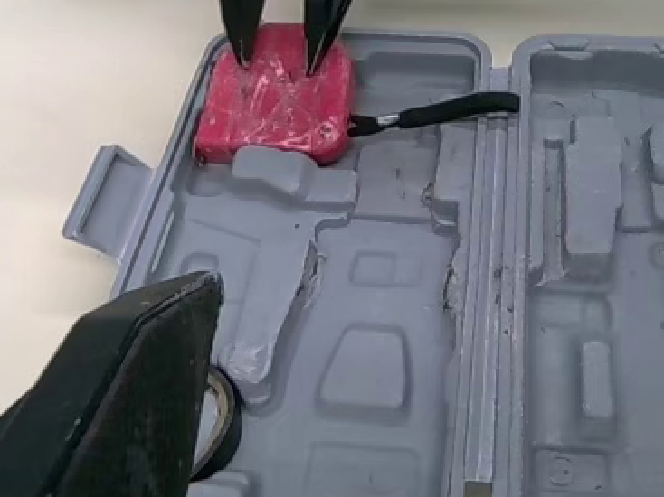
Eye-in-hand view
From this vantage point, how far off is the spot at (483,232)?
23.6 cm

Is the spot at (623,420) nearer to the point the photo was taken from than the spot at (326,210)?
yes

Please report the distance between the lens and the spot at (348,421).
22.0 cm

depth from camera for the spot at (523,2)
31.6 cm

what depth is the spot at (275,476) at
21.5 cm

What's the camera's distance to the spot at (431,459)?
20.9 cm

